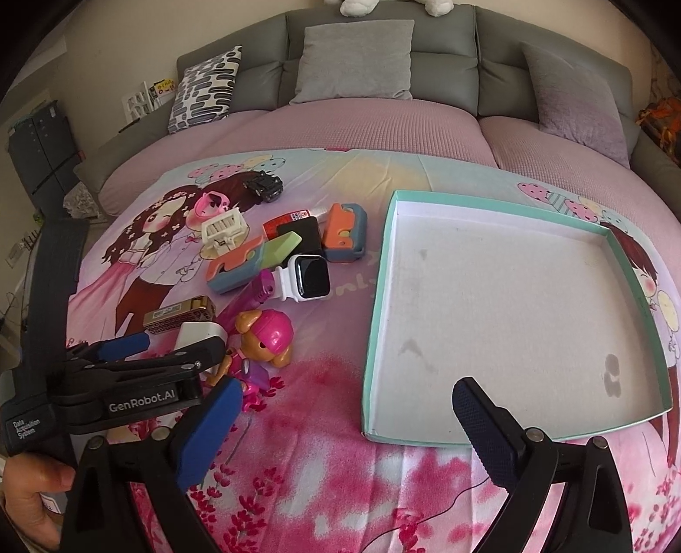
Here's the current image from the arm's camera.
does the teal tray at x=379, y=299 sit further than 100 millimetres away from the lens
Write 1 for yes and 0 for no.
1
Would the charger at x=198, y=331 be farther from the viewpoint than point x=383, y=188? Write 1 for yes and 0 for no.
0
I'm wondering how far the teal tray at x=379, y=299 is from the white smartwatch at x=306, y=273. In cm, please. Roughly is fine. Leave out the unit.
5
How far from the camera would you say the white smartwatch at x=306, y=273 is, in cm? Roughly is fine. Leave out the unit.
19
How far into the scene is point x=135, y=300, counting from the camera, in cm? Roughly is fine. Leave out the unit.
25
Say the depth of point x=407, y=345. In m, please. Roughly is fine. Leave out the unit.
0.18
